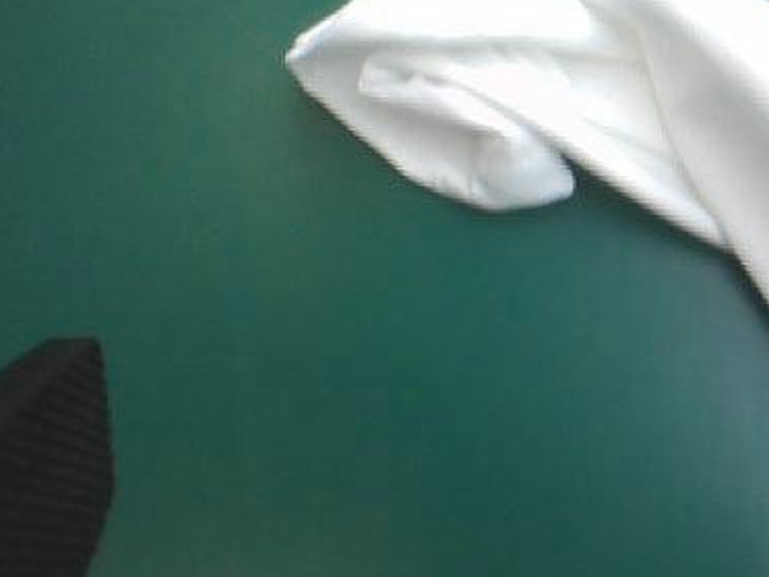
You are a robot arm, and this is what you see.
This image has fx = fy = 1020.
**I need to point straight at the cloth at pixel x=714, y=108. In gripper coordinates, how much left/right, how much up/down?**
You'd move 0.074 meters to the right and 0.020 meters down.

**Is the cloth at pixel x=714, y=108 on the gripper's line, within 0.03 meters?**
no

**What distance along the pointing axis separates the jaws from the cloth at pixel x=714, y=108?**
0.166 meters more.

